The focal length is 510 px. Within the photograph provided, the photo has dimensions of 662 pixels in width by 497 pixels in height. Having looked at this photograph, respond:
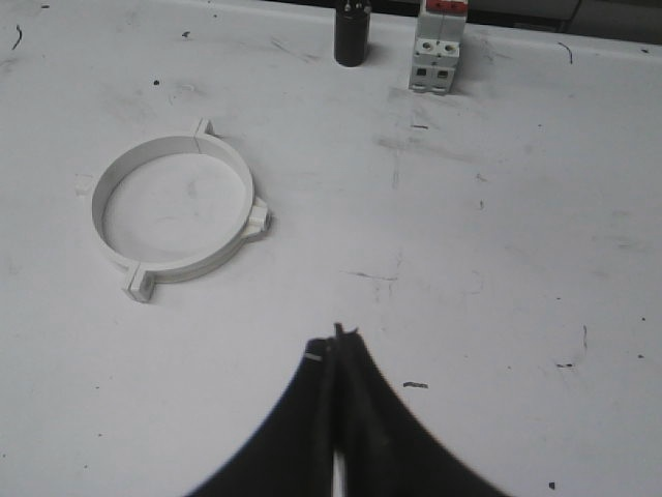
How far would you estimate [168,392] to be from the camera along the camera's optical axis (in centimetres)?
32.4

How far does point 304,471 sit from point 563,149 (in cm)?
41.5

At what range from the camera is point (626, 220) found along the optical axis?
386 mm

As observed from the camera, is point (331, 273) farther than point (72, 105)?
No

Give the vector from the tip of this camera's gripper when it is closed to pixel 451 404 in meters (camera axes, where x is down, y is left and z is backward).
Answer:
(0.073, -0.075, -0.205)

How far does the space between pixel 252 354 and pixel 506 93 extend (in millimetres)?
310

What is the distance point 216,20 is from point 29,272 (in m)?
0.288

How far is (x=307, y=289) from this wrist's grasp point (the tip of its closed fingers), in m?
0.244

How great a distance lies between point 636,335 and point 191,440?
29.5 cm

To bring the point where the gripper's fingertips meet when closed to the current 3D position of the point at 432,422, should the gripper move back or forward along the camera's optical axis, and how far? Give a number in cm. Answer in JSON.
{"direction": "forward", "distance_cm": 20.0}

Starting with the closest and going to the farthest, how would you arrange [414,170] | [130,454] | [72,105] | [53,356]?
[130,454] < [53,356] < [414,170] < [72,105]

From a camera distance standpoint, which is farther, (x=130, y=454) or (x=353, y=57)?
(x=353, y=57)

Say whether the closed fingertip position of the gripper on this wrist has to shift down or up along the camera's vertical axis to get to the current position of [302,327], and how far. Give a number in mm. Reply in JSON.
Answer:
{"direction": "down", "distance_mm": 30}

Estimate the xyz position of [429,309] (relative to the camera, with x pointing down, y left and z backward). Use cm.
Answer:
(5.0, -7.1, -35.2)

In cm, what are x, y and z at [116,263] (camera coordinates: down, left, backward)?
(1.9, 14.8, -35.8)

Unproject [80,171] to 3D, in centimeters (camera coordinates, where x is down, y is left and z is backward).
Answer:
(-5.2, 19.7, -40.8)

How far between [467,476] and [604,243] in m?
0.363

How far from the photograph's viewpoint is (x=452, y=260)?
37.0 cm

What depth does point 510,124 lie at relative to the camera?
43.1cm

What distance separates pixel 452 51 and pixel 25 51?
385mm

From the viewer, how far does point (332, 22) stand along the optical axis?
1.624ft

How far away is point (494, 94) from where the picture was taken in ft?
1.471

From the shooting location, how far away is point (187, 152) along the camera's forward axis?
1.371 feet

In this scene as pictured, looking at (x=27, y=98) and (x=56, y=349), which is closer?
(x=56, y=349)

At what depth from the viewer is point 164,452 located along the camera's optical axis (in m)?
0.307

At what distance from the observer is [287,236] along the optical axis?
1.248 ft

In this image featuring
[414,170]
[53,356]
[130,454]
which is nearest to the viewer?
[130,454]
